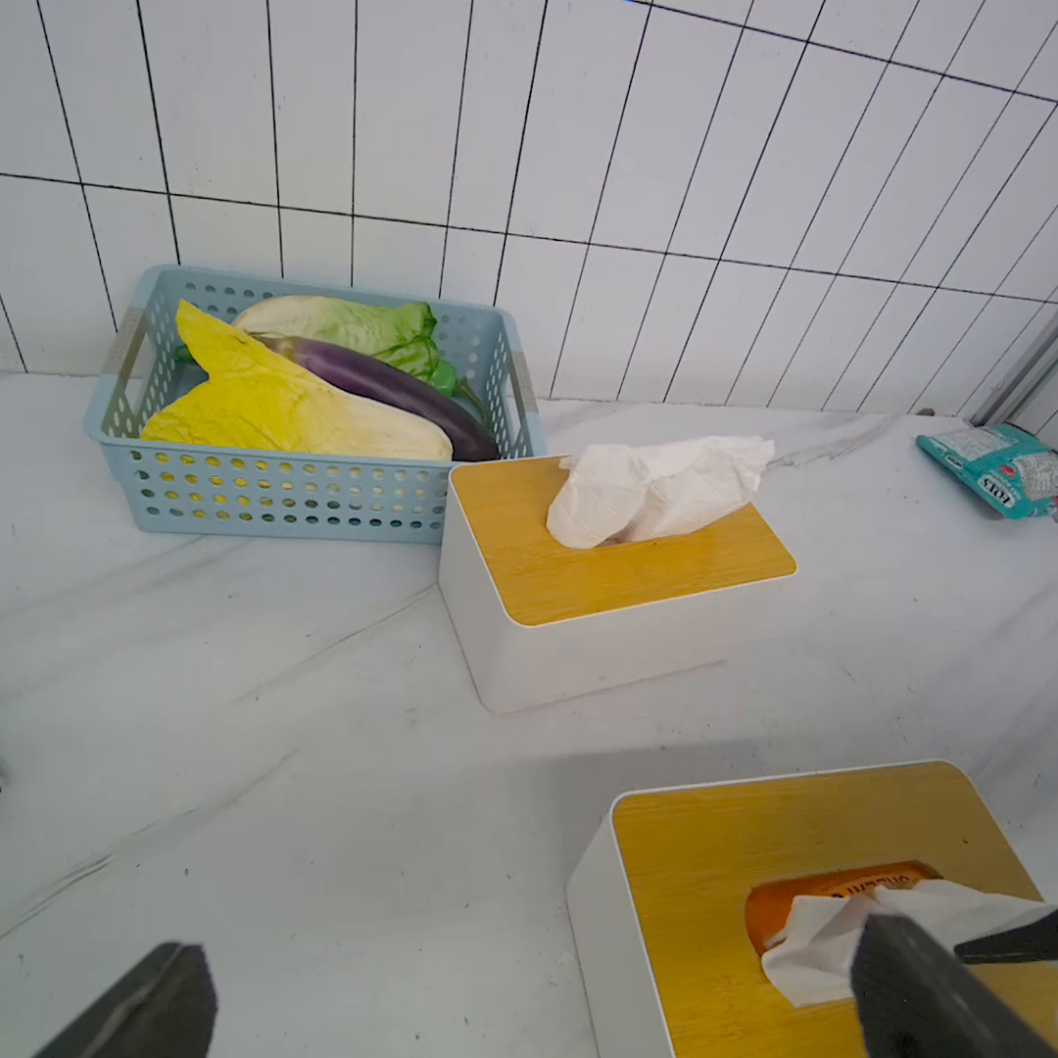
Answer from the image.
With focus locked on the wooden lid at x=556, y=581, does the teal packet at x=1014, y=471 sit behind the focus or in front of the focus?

behind the focus

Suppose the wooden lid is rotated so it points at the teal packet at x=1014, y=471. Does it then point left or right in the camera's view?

right

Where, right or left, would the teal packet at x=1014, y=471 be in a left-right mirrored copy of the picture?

left

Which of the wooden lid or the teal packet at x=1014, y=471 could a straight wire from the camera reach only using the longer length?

the teal packet

